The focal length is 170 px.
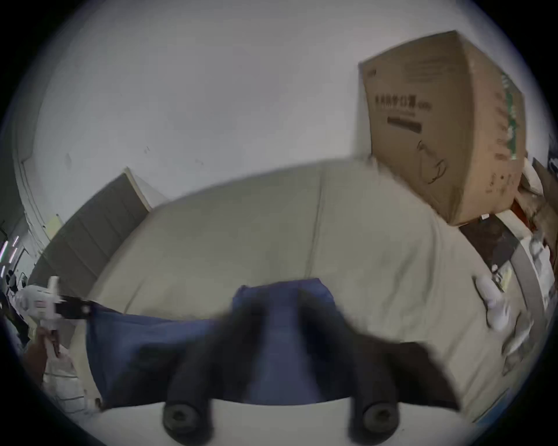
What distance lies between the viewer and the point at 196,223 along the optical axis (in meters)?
0.563

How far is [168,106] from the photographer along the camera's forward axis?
599mm

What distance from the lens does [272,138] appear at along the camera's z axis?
74.0 centimetres

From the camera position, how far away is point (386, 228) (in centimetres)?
33.8

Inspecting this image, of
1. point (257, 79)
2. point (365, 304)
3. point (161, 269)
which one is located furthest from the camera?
point (257, 79)

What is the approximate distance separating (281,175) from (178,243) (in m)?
0.500

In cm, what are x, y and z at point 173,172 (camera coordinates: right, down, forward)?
(-64.3, -31.1, 84.5)

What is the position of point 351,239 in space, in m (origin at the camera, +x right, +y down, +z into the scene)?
(0.160, 0.037, 0.341)

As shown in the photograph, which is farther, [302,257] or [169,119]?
[169,119]

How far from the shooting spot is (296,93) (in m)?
0.599

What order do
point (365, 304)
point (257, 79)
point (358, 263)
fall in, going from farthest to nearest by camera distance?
point (257, 79)
point (358, 263)
point (365, 304)

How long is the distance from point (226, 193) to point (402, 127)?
758 mm

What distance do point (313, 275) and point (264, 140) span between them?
692 mm

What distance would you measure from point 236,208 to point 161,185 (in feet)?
2.414

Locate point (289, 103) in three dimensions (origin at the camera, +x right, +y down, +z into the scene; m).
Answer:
(0.050, -0.551, 0.631)

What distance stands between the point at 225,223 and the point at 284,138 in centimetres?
51.3

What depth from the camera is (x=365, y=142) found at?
0.716 meters

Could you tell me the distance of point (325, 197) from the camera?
0.496m

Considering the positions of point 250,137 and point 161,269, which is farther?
point 250,137

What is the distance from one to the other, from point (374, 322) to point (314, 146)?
0.777 m

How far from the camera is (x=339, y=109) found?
24.72 inches

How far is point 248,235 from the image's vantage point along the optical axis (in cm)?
43.7

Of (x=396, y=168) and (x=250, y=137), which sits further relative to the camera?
(x=250, y=137)
